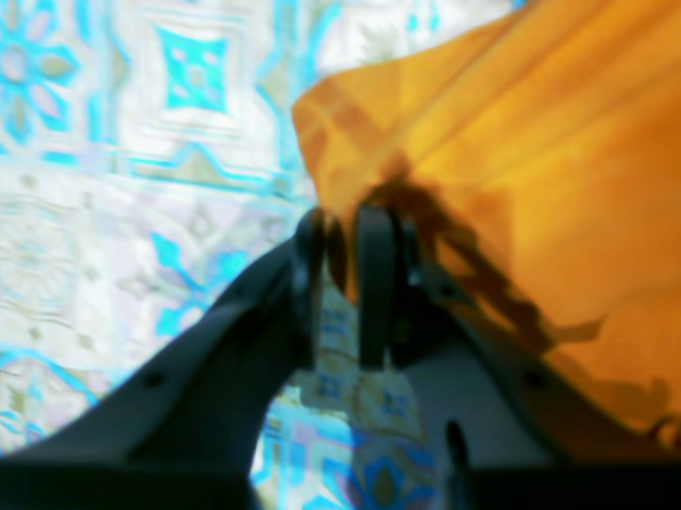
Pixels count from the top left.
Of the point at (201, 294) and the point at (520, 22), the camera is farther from the point at (201, 294).
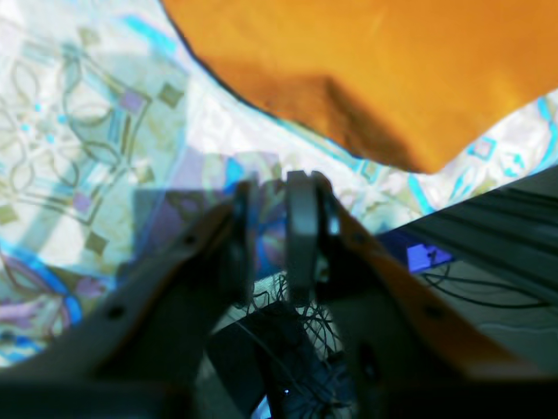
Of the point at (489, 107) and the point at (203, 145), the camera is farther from the point at (489, 107).
